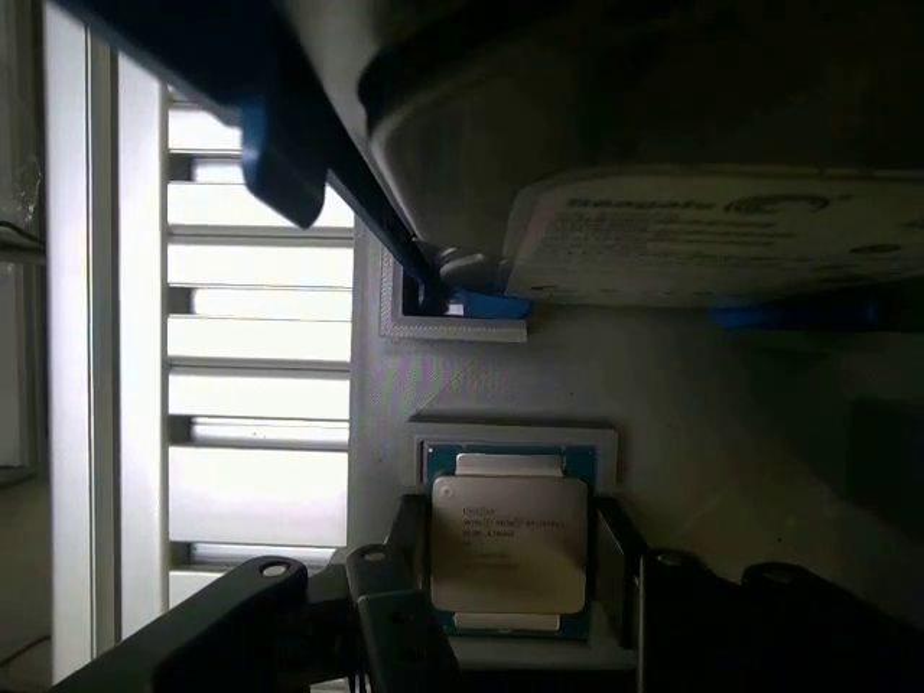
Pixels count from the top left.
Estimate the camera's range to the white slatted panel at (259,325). approximately 17.5 cm
